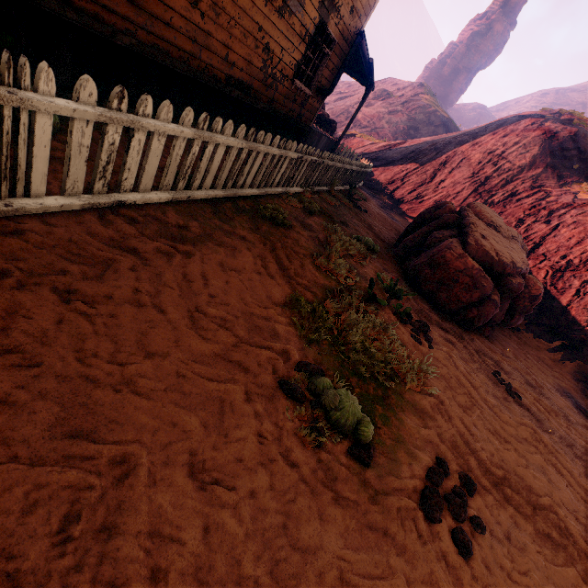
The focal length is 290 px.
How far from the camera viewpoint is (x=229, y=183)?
169 inches

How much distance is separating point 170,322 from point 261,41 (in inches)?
279

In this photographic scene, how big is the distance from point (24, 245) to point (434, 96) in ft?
196

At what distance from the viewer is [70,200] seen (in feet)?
7.74

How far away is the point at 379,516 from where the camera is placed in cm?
183

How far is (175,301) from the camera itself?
234cm

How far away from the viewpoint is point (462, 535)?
79.3 inches

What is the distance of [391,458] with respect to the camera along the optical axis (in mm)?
2264

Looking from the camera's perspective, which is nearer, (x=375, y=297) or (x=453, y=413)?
(x=453, y=413)

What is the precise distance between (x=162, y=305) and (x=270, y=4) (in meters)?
7.07

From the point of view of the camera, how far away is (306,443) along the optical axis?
1945 millimetres

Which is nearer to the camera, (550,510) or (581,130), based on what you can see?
(550,510)

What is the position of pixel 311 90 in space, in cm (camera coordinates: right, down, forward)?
(57, -644, 930)

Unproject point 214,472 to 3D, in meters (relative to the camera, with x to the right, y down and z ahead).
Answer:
(-0.42, 0.94, 1.54)

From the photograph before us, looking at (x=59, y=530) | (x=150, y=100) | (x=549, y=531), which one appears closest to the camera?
(x=59, y=530)

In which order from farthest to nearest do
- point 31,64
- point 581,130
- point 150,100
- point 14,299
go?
point 581,130, point 31,64, point 150,100, point 14,299

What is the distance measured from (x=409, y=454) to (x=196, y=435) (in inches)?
68.4

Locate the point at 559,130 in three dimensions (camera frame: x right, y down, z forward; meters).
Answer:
(12.35, -7.62, 13.66)

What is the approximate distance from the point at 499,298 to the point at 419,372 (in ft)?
11.2

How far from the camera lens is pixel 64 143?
125 inches

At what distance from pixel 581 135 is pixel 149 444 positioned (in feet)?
66.8

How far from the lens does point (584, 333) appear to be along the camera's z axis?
26.5 feet

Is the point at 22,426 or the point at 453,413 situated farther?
the point at 453,413
